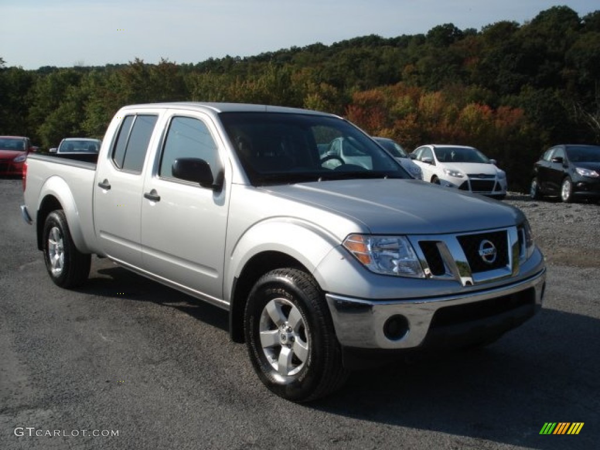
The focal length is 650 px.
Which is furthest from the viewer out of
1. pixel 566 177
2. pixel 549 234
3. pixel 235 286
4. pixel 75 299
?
pixel 566 177

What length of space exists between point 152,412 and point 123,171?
255cm

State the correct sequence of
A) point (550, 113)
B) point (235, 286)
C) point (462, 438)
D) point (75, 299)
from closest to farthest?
point (462, 438) → point (235, 286) → point (75, 299) → point (550, 113)

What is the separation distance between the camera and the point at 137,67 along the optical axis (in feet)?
159

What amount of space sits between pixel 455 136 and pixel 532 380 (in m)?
49.7

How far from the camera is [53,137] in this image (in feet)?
228

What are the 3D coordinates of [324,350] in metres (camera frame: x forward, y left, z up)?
(3.71, -0.14, -0.71)

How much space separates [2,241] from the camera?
9789 millimetres

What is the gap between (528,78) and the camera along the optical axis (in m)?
67.8

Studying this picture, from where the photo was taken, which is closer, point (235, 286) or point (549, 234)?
point (235, 286)

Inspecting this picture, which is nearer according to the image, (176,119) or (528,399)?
(528,399)

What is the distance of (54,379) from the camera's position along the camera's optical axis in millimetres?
4371

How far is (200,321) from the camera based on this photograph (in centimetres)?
574

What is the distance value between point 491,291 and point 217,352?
215 centimetres

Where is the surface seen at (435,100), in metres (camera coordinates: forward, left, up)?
(54.12, -11.18, 10.30)

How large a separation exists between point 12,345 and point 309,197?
2.70 meters

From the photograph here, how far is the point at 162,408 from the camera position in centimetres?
392

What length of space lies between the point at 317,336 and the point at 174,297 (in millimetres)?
3132

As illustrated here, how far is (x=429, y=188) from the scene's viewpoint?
4703 millimetres

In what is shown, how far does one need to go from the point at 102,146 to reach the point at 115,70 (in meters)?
49.0

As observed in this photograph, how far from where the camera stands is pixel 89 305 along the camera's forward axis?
246 inches

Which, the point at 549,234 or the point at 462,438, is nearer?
the point at 462,438

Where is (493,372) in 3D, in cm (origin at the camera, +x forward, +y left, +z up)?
(458, -135, -103)
